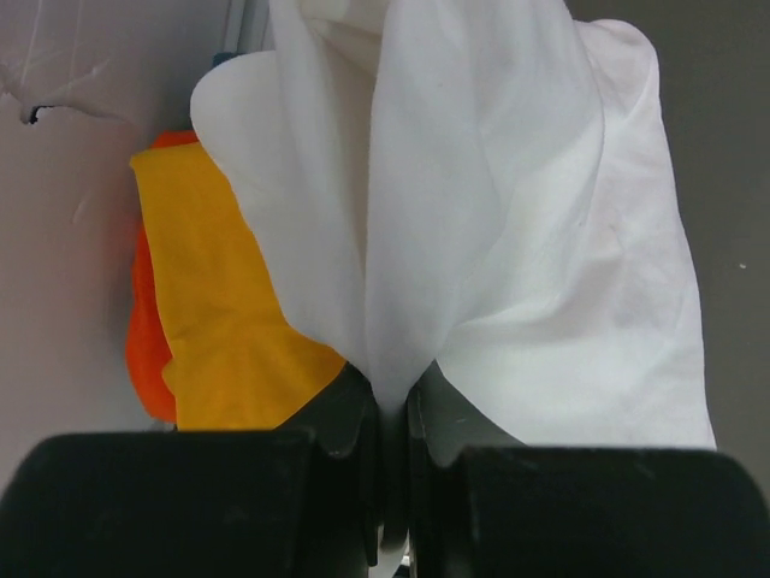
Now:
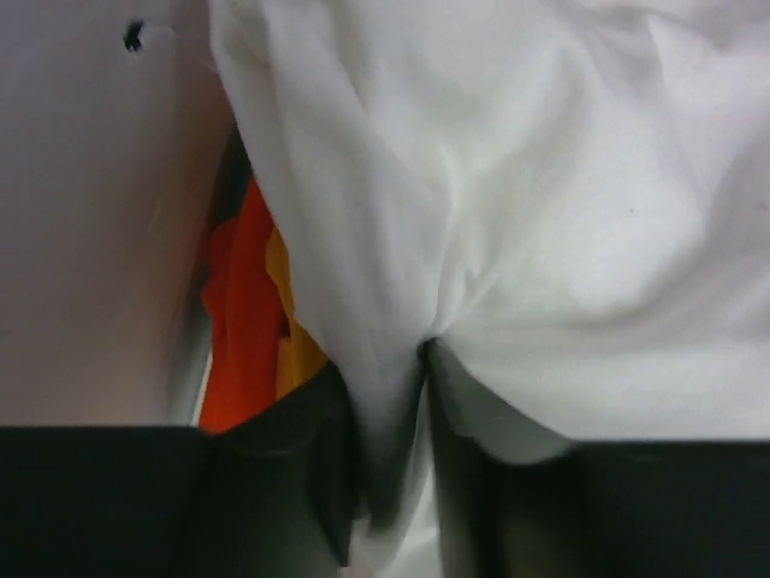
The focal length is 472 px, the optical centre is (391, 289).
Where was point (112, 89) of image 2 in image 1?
[21, 145]
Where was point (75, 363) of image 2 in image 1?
[28, 294]
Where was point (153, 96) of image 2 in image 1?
[53, 145]
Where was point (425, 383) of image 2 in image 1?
moved
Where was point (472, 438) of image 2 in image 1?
on the gripper
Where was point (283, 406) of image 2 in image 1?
on the gripper
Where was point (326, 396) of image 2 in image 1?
on the gripper
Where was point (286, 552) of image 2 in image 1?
on the gripper
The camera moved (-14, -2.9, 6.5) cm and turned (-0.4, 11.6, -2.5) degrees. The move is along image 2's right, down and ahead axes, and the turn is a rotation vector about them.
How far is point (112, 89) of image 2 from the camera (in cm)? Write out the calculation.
In image 1: (21, 145)
Lens distortion: small
Corrected for the turn = (21, 145) rotated by (0.4, -11.6, 2.5) degrees = (-158, 88)
Disparity in x = -158 - 112 = -270 px
Pixels from centre = -158 - 391 = -549 px
Depth = (focal length * move right - pixels from centre * move ahead) / disparity = (472 * (-14) - (-549) * 6.5) / (-270) = (-6608 - (-3568.5)) / (-270) = -3039.5 / (-270) = 11.3 cm
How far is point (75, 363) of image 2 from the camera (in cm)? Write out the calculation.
In image 1: (28, 294)
Lens distortion: small
Corrected for the turn = (28, 294) rotated by (0.4, -11.6, 2.5) degrees = (-155, 270)
Disparity in x = -155 - 75 = -230 px
Pixels from centre = -155 - 391 = -546 px
Depth = (focal length * move right - pixels from centre * move ahead) / disparity = (472 * (-14) - (-546) * 6.5) / (-230) = (-6608 - (-3549)) / (-230) = -3059 / (-230) = 13.3 cm
